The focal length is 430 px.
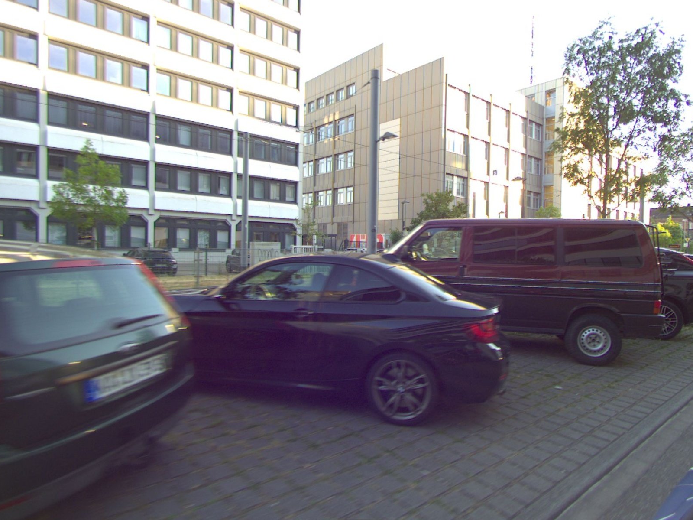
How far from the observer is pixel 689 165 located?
699 inches

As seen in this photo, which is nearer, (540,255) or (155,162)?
(540,255)

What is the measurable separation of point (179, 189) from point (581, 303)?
30.1 metres

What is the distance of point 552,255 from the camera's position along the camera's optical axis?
6.07m

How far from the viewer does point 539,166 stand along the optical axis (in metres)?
59.3

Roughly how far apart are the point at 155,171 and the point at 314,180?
3491cm

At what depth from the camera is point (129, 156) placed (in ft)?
94.3

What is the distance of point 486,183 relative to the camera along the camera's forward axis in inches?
2019

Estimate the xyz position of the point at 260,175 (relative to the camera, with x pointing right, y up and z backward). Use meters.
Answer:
(-6.95, 6.59, -34.88)

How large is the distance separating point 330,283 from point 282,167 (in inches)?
1310

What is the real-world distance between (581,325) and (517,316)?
32.1 inches

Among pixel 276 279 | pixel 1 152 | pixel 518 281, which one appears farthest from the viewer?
pixel 1 152

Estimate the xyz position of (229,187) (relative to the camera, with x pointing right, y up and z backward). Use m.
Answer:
(-9.03, 5.42, -33.56)

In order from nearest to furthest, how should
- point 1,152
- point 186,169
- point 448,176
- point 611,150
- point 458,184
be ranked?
point 611,150
point 1,152
point 186,169
point 448,176
point 458,184

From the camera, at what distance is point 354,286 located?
4895 mm

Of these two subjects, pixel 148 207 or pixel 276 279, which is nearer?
pixel 276 279

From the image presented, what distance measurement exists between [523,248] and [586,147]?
5.80m

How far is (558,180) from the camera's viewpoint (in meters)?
57.8

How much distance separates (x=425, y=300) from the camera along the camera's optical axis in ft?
12.3

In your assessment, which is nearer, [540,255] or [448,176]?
[540,255]

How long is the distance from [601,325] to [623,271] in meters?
0.76

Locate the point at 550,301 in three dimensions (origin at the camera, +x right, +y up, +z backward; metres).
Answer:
(2.82, -0.56, -5.87)

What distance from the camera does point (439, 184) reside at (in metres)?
45.5
